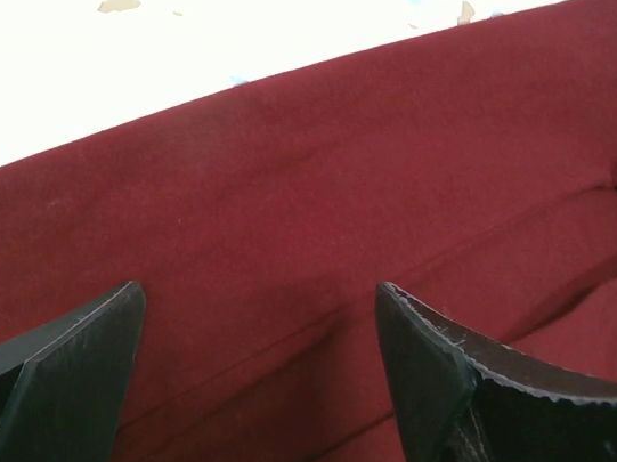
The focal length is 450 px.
What left-right shift would put the TCP in line with the maroon cloth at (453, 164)? Answer: 3.3 inches right, roughly.
How far ahead along the tool axis is the maroon cloth from the TCP? Answer: Looks like 2.7 inches.
